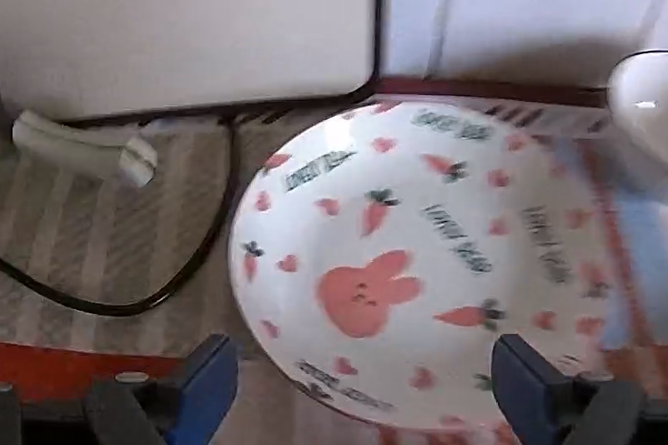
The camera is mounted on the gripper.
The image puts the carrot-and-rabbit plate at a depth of 35.0 centimetres.
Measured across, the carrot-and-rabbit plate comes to 19.9 centimetres.
